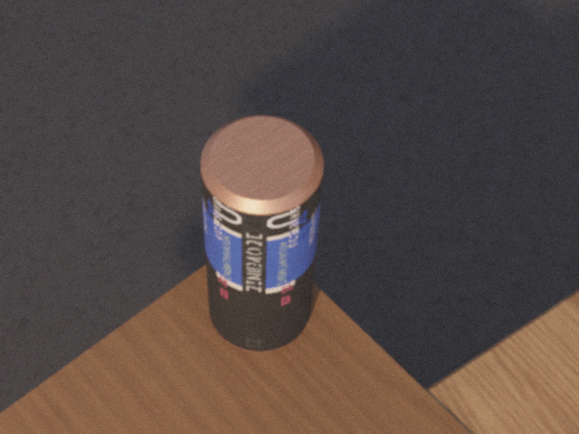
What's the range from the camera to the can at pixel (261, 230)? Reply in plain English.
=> I'd estimate 49 centimetres.
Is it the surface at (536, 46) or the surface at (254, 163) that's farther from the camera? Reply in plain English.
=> Farther: the surface at (536, 46)
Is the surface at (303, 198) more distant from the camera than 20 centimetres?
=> Yes
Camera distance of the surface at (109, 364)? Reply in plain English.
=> 58 centimetres, roughly.
